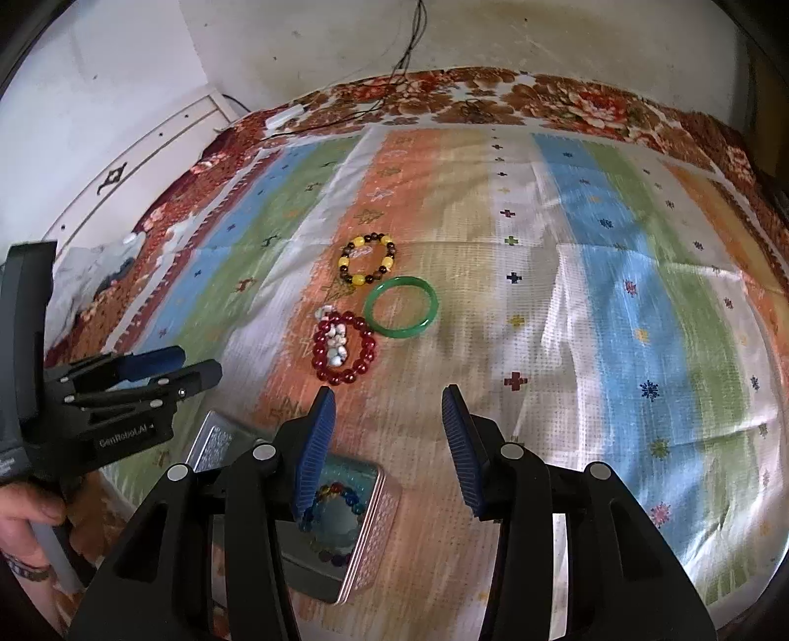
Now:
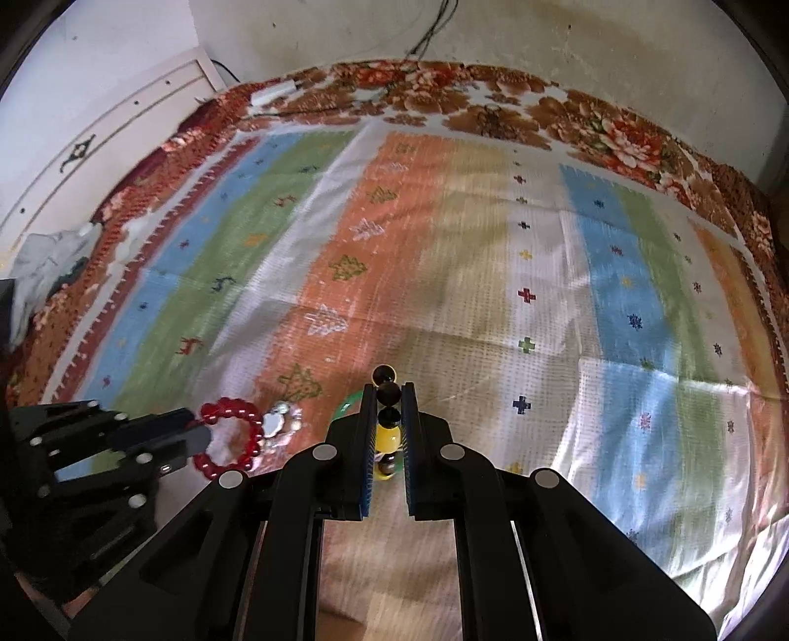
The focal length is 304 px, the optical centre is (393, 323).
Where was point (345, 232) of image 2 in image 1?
[364, 197]
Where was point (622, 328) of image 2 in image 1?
[593, 227]
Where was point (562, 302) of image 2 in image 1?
[538, 215]
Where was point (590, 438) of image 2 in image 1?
[580, 297]
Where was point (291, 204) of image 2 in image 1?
[318, 187]
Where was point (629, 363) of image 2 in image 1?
[602, 245]
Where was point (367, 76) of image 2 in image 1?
[364, 92]
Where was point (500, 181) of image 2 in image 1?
[481, 149]
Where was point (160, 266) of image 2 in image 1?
[211, 244]
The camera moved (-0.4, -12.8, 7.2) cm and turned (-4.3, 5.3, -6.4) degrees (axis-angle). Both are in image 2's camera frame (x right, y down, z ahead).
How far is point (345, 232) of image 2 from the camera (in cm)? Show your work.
In image 1: (364, 197)
Lens distortion: too large to triangulate
Depth ≈ 35.3 cm
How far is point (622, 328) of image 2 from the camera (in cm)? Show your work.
In image 1: (593, 227)
Lens distortion: too large to triangulate
Depth ≈ 26.2 cm
